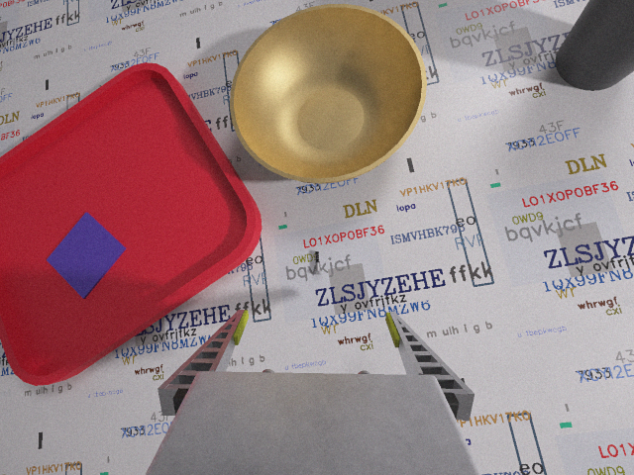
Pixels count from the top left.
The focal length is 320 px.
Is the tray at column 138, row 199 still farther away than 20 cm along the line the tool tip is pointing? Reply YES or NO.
NO

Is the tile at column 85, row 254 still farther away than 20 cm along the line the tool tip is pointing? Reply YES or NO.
NO

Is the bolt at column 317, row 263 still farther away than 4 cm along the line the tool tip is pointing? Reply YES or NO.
YES

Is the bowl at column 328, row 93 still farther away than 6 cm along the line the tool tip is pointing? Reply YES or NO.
YES

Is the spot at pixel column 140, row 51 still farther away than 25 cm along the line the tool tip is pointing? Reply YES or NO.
NO

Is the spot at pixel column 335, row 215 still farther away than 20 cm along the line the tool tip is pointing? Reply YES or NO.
NO

